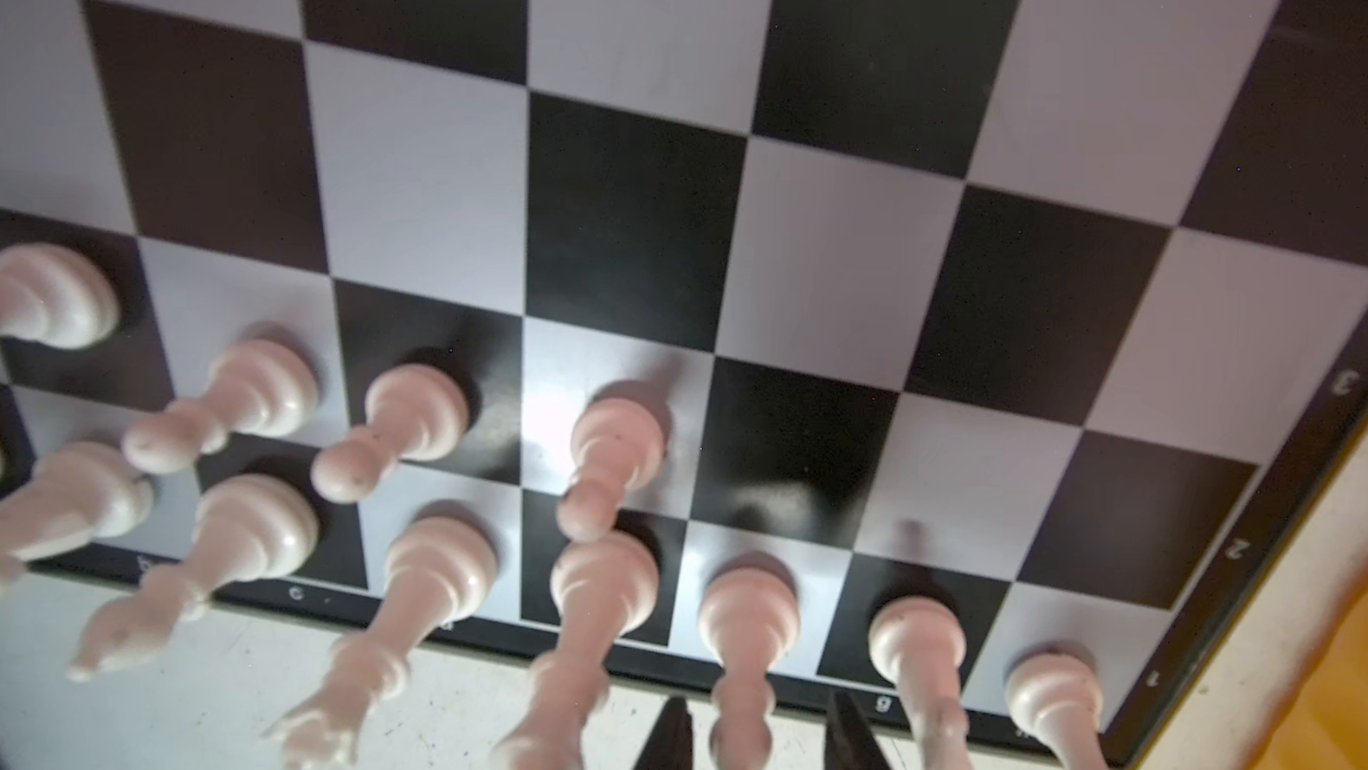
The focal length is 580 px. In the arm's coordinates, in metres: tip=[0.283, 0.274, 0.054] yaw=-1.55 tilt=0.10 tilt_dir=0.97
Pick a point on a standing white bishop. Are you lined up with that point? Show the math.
Standing white bishop: pixel (748, 642)
Going straight down, the gripper lands at: (745, 727)
Gap right in the picture ~ -0.001 m
Gap up in the picture ~ 0.006 m
Picture right, in the arm's axes = (cos(yaw), sin(yaw)) = (cos(-1.55), sin(-1.55)) = (0.021, -1.000)
Picture up, in the arm's axes = (-sin(yaw), cos(yaw)) = (1.000, 0.021)
Move = gap right * picture right + gap up * picture up = -0.001 * (0.021, -1.000) + 0.006 * (1.000, 0.021) = (0.006, 0.001) m
New position = tip + move = (0.283, 0.274) + (0.006, 0.001) = (0.289, 0.275) m
Length of the move = sqrt(0.006**2 + 0.001**2) = 0.006 m
Lined up (within 0.02 m)? 0.006 < 0.02, so yes
